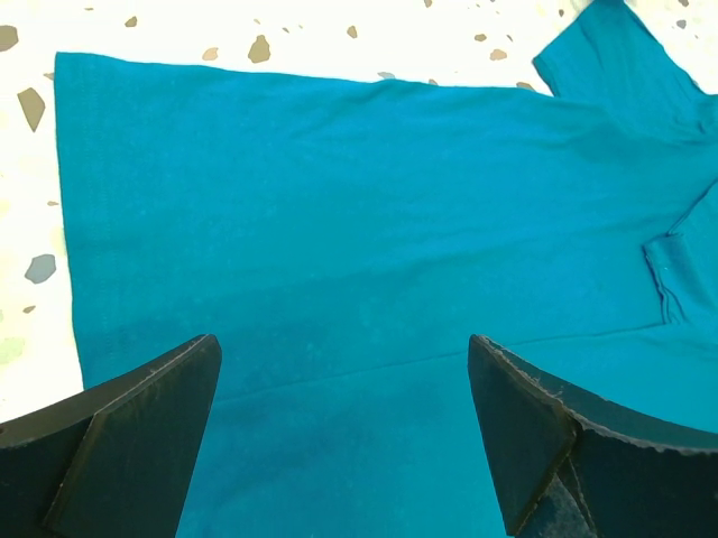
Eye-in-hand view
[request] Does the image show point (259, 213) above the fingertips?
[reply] yes
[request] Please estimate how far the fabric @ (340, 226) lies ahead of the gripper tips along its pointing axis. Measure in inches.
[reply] 4.7 inches
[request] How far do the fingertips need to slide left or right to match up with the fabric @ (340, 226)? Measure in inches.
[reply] left: 0.3 inches
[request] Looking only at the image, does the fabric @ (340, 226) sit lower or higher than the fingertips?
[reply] higher
